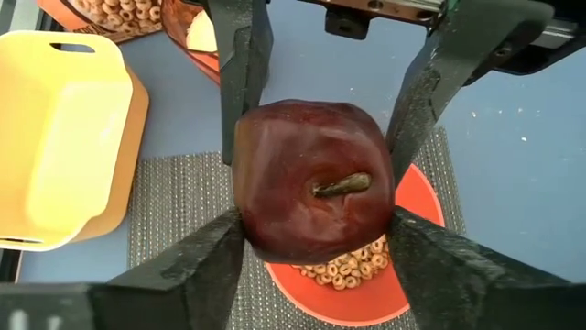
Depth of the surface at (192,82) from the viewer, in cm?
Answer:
It's 35.2 centimetres away.
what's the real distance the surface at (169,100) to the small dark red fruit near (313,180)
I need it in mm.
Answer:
Best guess: 313 millimetres.
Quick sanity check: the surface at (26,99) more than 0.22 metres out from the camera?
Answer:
yes
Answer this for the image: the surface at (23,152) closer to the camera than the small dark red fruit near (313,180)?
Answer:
no
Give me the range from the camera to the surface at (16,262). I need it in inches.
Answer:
About 12.6 inches.
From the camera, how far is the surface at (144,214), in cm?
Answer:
Its depth is about 32.2 centimetres.
